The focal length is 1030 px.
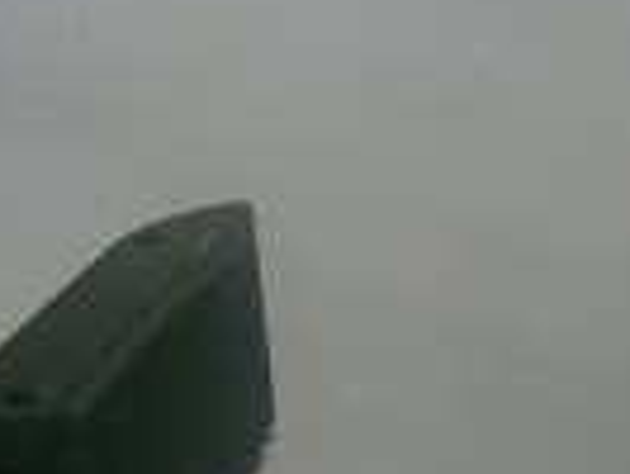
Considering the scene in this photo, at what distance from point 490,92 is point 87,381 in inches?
4.43

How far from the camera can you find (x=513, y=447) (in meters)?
0.141

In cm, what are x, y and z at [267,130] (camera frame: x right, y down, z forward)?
(-0.7, -1.8, 17.8)

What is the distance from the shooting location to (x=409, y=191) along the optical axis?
0.166 metres

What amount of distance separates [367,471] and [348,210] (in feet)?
0.141

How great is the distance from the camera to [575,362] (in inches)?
5.72

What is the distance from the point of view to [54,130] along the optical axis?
188 millimetres

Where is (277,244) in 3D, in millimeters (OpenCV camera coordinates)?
(-5, 1, 167)

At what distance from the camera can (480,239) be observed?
15.9 cm

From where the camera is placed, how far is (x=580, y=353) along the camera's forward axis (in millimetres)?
146

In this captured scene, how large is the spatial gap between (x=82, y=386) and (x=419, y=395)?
8.2cm

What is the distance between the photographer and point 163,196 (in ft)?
0.579

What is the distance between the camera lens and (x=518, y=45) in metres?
0.176

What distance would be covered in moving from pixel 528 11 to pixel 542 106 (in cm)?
2.1

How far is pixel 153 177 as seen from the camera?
0.587 feet

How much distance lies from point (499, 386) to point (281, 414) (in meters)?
0.031

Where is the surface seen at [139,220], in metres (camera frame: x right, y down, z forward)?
(-0.026, -0.002, 0.175)
